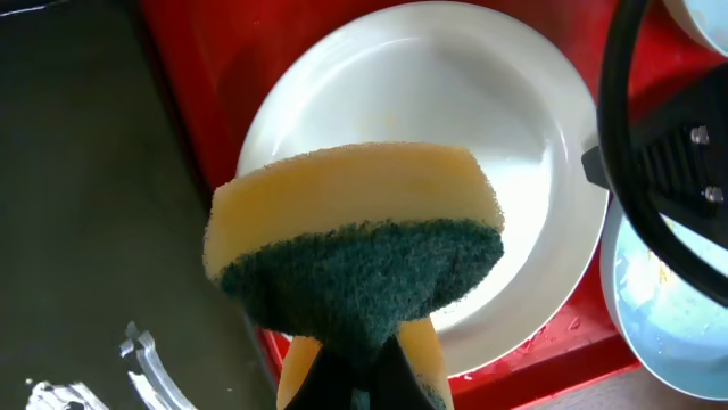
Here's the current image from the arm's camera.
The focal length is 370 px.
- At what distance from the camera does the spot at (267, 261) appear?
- Around 2.6 in.
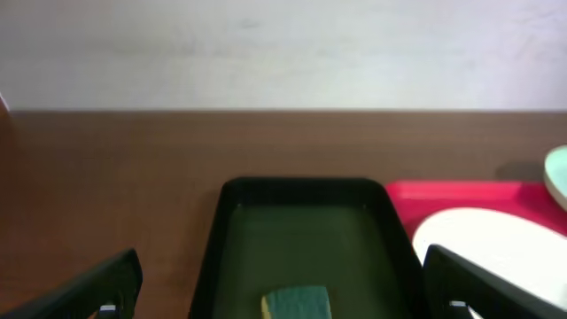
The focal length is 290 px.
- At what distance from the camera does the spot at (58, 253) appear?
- Around 11.6 in.
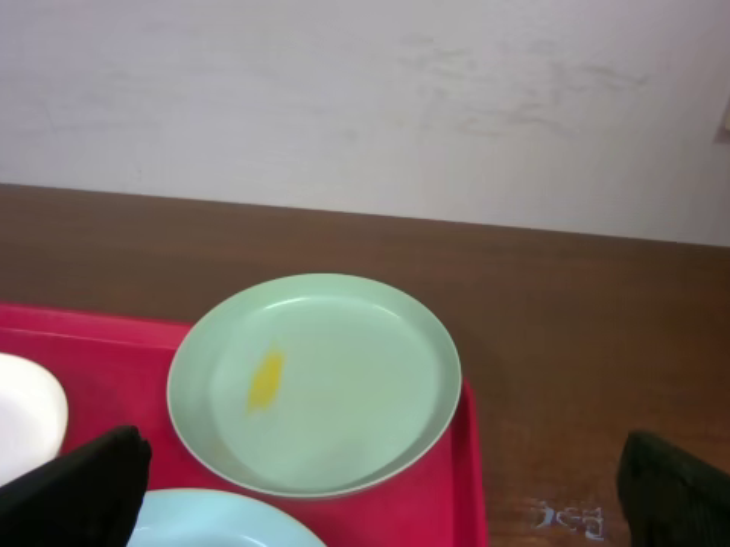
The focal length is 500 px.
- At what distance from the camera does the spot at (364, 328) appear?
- Around 14.9 in.
